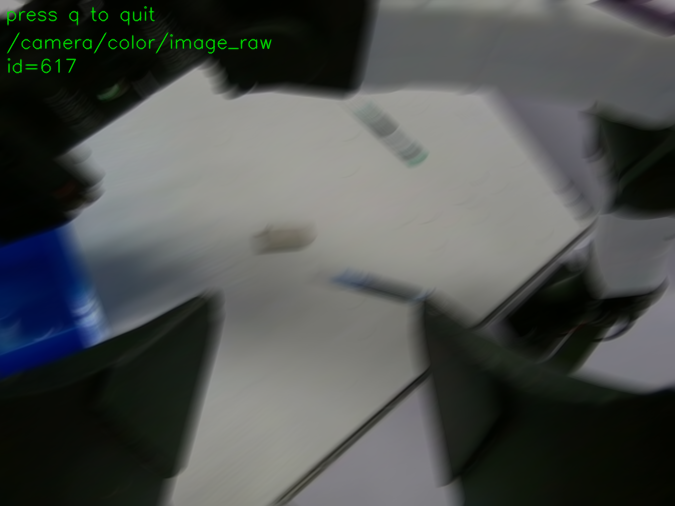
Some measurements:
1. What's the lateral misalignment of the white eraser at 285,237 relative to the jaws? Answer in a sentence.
The arm's lateral step to align the jaws with the white eraser at 285,237 is 4.4 cm left.
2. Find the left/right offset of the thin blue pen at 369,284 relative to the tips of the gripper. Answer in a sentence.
The arm's lateral step to align the jaws with the thin blue pen at 369,284 is 5.0 cm right.
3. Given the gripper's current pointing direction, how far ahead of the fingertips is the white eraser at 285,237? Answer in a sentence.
The axial distance from the jaws to the white eraser at 285,237 is 21.8 cm.
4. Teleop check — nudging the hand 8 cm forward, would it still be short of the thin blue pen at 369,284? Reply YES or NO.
YES
